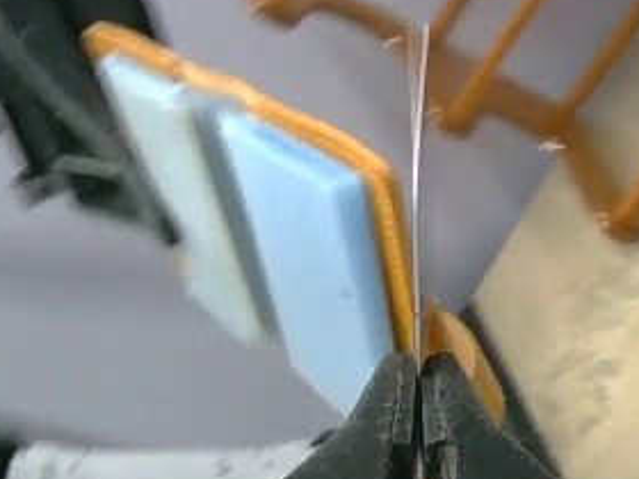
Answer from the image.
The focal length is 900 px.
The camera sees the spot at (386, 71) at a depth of 77 centimetres.
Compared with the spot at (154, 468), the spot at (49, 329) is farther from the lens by 29 centimetres.
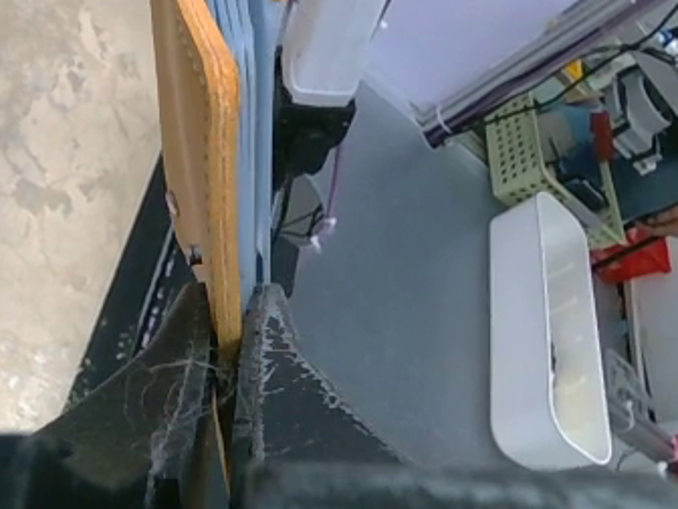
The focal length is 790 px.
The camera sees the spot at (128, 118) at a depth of 67 centimetres.
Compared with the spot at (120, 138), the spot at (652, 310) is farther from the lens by 245 centimetres.
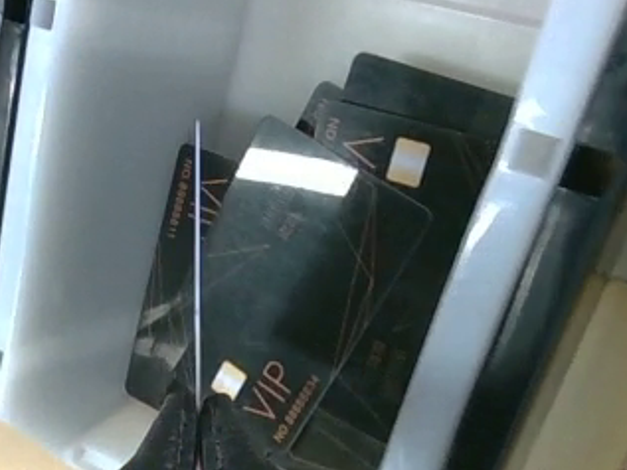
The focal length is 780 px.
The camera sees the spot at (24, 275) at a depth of 19 centimetres.
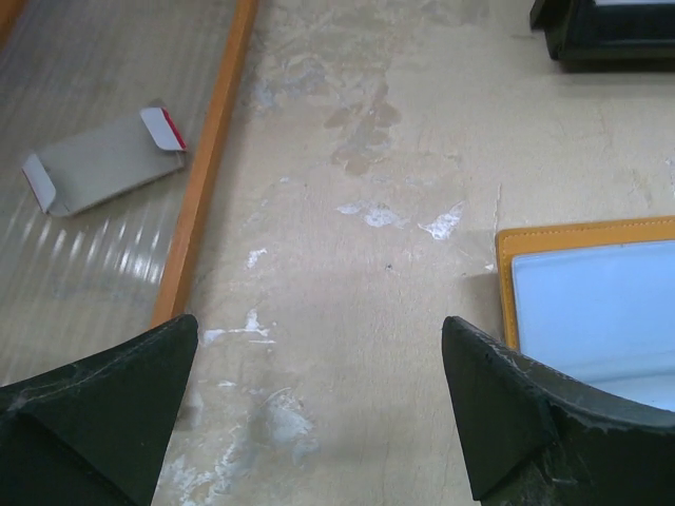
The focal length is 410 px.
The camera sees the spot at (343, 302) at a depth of 22 centimetres.
